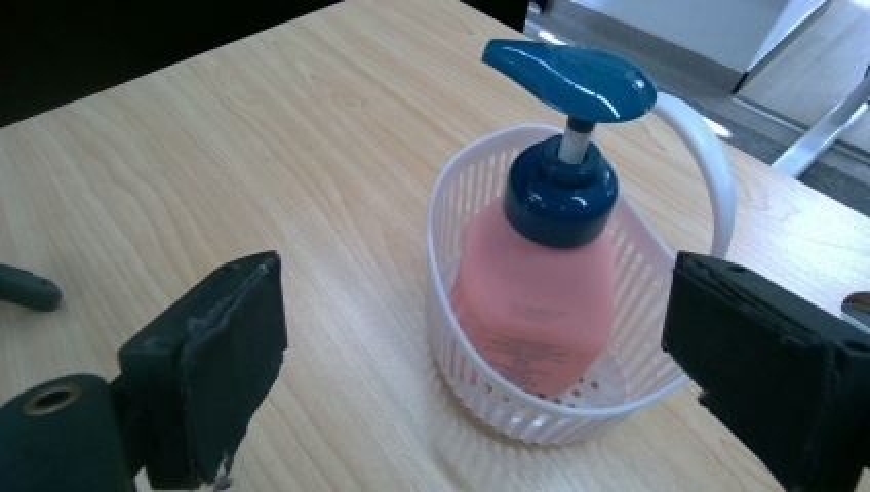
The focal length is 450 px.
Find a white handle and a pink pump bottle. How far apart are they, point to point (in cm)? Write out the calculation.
White handle: pixel (671, 109), depth ≈ 15.4 cm
Pink pump bottle: pixel (532, 292), depth ≈ 16.4 cm
Offset in the image plane ≈ 8.0 cm
Depth offset = 16.4 − 15.4 = 1.0 cm
Straight-line distance = √(offset in the image plane² + depth offset²) = √(8.0² + 1.0²) = 8.1 cm
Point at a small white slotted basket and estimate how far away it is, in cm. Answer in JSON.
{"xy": [635, 374], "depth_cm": 21.9}
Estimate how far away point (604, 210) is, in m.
0.15
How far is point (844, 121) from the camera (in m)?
1.25
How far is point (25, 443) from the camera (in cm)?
4.9
